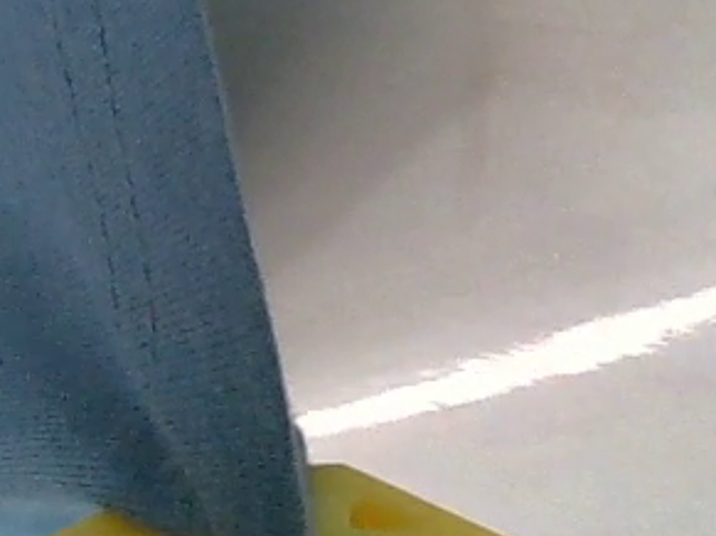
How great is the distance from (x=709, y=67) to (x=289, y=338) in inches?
3.44

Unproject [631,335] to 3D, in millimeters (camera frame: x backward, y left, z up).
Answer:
(-168, -45, -11)

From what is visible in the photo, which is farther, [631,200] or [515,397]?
[515,397]

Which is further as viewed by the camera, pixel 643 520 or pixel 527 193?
pixel 643 520

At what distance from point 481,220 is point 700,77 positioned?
41 mm

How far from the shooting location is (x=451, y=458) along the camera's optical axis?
18.9 centimetres

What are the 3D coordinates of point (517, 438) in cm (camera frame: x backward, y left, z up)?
(-18.3, -2.9, -3.1)

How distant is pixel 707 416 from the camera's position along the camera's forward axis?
6.75 inches

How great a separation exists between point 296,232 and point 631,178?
0.188ft

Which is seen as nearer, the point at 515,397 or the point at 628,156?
the point at 628,156

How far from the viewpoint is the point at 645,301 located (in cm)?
16.4

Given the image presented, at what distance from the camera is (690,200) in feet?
0.505

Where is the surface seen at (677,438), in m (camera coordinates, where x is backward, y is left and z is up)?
(-0.175, -0.055, -0.029)

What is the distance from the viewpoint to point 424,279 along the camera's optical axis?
172mm

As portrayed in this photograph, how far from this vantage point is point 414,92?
0.156 m

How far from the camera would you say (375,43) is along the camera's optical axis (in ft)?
0.502

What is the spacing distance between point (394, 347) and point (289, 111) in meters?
0.048

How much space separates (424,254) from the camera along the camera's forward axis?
0.169 metres

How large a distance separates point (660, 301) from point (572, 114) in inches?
1.38

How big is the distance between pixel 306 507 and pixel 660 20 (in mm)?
95

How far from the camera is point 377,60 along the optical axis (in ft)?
0.507
